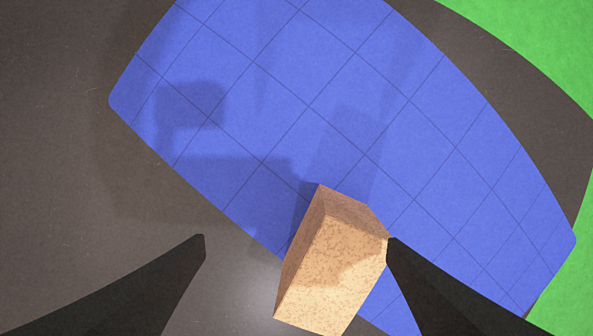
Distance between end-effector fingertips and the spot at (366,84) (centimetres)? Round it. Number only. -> 14
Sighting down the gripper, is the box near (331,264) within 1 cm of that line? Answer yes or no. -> No.
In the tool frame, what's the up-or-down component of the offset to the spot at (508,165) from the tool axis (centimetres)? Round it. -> up 3
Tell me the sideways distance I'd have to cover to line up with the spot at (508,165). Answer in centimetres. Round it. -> right 20
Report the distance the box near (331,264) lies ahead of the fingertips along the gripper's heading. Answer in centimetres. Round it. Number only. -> 1
